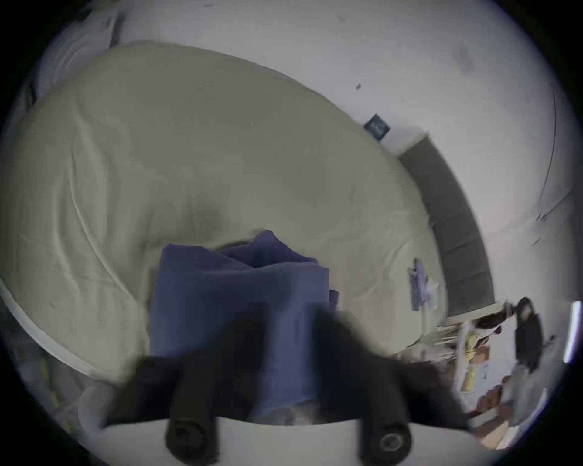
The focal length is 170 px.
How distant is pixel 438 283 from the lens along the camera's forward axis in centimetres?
57.7

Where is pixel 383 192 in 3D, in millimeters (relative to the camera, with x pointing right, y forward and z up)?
(326, 544, 146)

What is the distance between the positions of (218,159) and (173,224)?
126 millimetres

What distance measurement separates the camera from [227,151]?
0.25 metres

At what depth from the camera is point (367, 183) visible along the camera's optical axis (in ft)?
1.62

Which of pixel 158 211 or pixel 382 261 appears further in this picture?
pixel 382 261

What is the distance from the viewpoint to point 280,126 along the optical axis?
36.2 cm

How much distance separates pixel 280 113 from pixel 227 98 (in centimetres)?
14.8

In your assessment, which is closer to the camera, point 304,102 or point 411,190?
point 304,102

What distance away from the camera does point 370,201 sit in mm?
454

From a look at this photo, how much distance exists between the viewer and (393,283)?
0.39 metres

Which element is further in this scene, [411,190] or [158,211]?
[411,190]

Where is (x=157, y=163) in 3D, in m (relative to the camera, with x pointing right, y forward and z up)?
(-0.187, 0.178, 0.099)

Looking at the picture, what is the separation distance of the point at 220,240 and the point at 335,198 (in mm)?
260

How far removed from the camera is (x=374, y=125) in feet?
3.06

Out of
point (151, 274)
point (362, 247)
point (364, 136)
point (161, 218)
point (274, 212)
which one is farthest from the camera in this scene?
point (364, 136)

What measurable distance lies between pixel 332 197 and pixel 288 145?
0.15 metres

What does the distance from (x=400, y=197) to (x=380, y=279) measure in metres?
0.47

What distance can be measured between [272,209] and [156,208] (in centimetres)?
16.3

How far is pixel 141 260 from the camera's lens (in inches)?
5.38

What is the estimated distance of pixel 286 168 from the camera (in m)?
0.31

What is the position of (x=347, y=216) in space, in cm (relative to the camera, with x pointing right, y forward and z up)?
(12.2, 36.3, 3.9)

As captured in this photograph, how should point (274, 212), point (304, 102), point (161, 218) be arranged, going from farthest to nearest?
1. point (304, 102)
2. point (274, 212)
3. point (161, 218)
